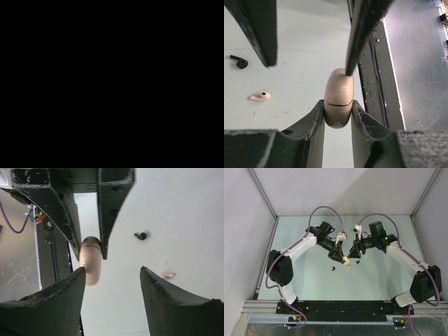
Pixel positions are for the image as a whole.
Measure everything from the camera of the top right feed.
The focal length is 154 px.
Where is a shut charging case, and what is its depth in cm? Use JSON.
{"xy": [339, 89], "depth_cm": 11.3}
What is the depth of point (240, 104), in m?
0.257
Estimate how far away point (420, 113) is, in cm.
48.2
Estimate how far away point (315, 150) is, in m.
0.084
